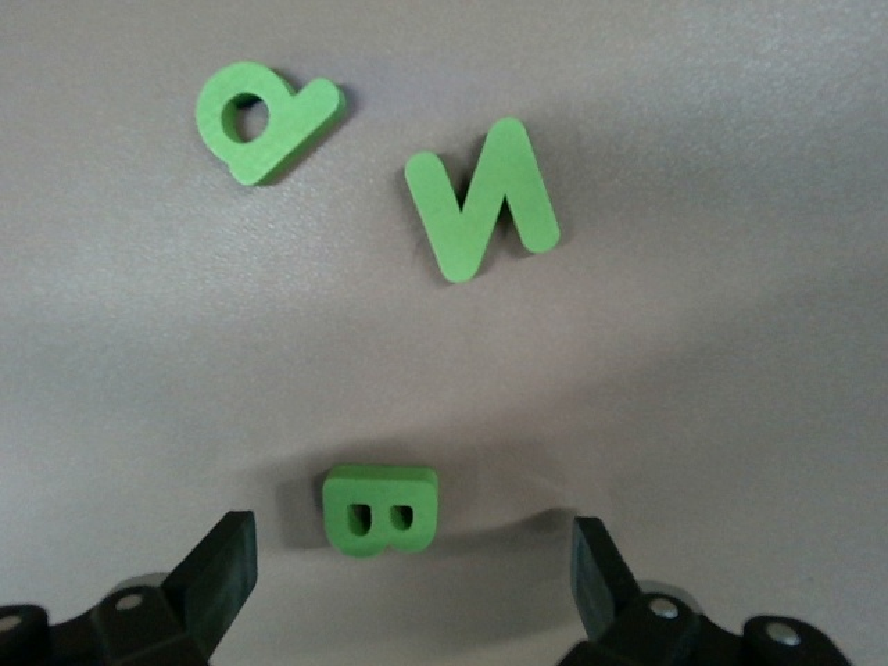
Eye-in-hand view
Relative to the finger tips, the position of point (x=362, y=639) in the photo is lower.
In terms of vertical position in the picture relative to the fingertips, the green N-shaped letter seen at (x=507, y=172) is further up.
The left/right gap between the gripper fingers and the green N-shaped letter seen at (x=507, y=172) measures 2.4 cm right.
